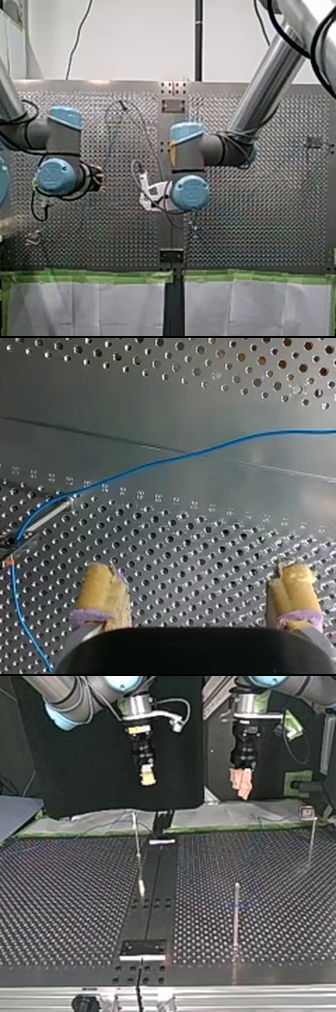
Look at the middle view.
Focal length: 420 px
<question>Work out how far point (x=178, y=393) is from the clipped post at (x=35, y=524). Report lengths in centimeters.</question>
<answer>18.8 cm.</answer>
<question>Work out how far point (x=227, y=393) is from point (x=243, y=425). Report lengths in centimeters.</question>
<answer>3.5 cm.</answer>
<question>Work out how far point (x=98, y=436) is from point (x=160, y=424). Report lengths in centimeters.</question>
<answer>6.7 cm.</answer>
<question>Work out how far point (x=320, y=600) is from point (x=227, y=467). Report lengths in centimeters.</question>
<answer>18.5 cm.</answer>
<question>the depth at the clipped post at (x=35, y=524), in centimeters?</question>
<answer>40.1 cm.</answer>
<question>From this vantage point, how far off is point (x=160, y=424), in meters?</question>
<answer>0.437 m.</answer>
